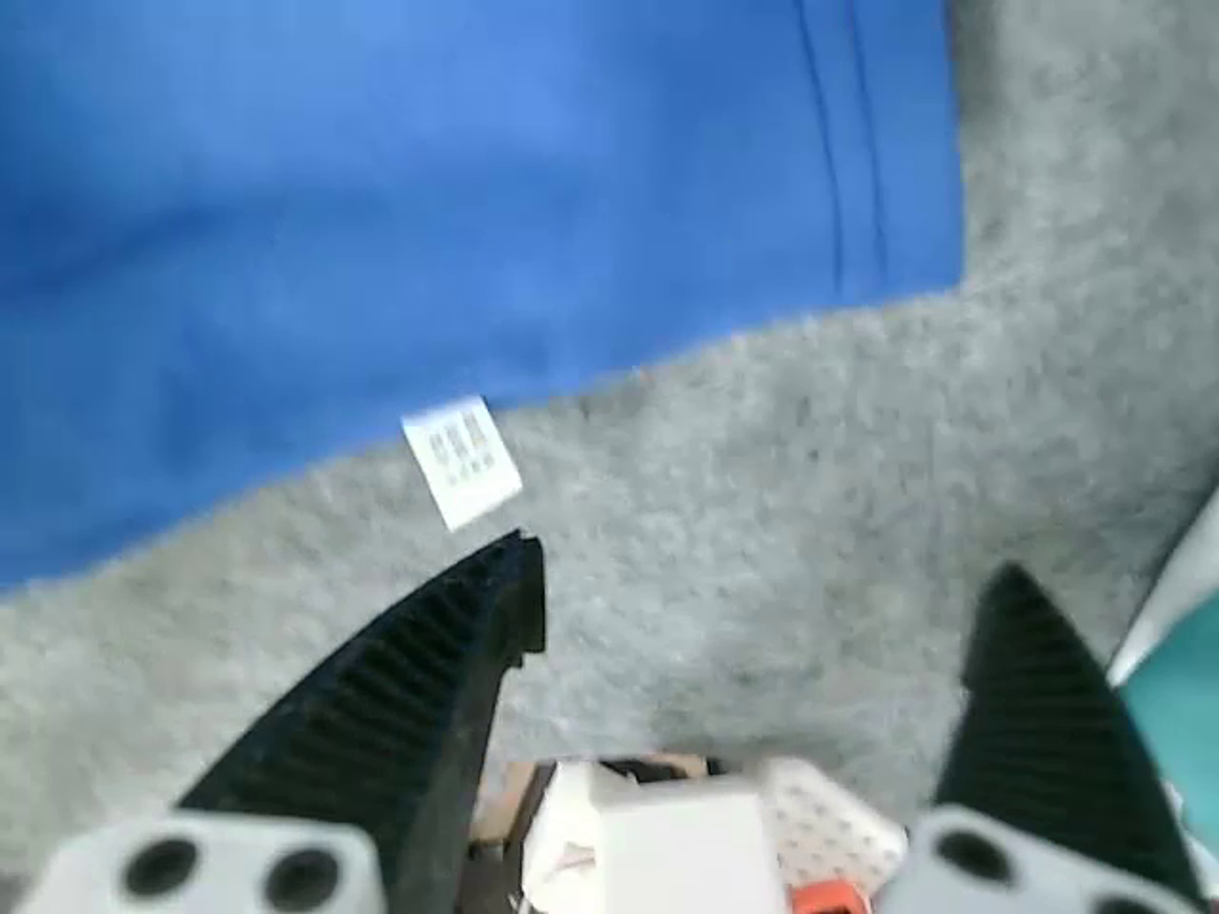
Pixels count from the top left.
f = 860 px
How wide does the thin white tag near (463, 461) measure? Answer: 0.7 inches
